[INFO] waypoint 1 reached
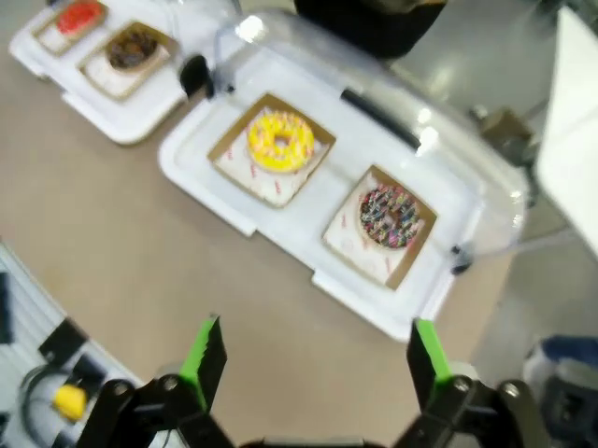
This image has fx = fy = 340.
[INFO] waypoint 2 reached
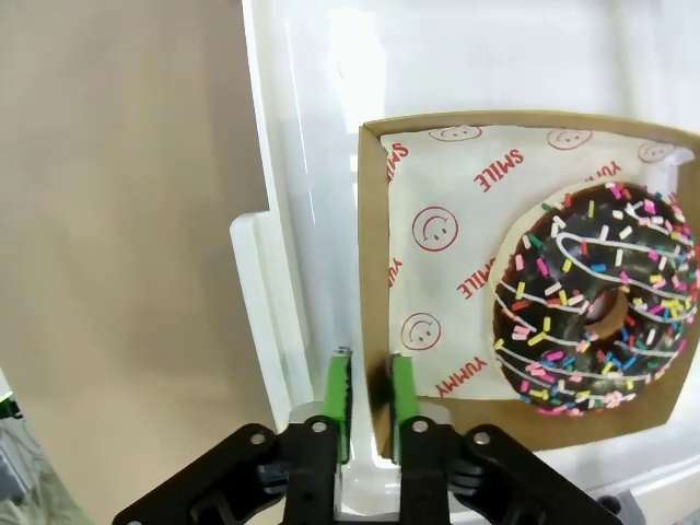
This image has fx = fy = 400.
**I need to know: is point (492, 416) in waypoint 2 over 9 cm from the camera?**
yes

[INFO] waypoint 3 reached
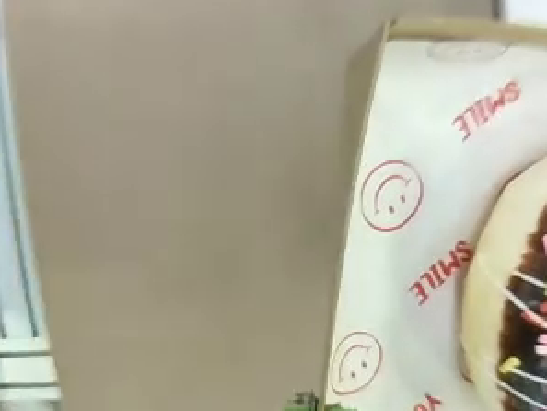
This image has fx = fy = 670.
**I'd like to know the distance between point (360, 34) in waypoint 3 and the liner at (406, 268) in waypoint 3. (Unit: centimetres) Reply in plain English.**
Best guess: 22.0 cm.

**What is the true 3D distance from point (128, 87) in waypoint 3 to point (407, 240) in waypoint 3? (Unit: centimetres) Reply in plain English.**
That's roughly 23.8 cm.

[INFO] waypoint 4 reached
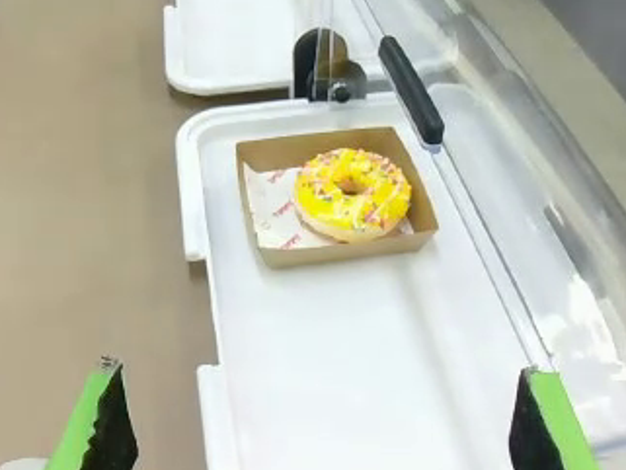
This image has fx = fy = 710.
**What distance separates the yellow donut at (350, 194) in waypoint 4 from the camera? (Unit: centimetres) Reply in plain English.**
The camera is 57.0 cm from the yellow donut at (350, 194) in waypoint 4.

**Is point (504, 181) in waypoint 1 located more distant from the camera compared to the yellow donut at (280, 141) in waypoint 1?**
no

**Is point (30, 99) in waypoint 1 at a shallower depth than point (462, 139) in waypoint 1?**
no

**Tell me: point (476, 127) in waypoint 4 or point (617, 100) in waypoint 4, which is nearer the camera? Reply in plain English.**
That would be point (476, 127) in waypoint 4.

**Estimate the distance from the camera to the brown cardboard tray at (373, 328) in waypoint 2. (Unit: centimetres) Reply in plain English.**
About 14.6 cm from the camera.

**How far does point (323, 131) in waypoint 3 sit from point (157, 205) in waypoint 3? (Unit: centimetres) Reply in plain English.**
roughly 10.0 cm

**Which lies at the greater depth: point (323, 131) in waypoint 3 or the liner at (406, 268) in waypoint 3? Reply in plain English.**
Point (323, 131) in waypoint 3 is more distant.

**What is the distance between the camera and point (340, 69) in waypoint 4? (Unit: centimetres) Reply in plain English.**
Roughly 63.4 cm.

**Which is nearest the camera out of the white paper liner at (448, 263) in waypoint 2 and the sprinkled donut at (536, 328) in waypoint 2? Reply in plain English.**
That's the sprinkled donut.

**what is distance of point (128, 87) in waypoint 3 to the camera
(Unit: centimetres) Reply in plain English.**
It's 35.4 cm away.

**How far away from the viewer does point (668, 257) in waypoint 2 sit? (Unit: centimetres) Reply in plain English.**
Its depth is about 10.6 cm.

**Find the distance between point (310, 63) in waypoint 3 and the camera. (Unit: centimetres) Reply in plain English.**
It's roughly 35.3 cm from the lens.

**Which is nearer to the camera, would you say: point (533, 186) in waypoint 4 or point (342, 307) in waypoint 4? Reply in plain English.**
Point (533, 186) in waypoint 4 is closest.

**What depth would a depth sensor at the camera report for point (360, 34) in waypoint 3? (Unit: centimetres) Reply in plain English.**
I'd estimate 34.9 cm.

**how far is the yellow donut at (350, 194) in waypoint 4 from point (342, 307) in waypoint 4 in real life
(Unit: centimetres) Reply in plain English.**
Close to 10.1 cm.

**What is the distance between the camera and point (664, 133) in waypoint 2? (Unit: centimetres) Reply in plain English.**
The depth is 11.6 cm.

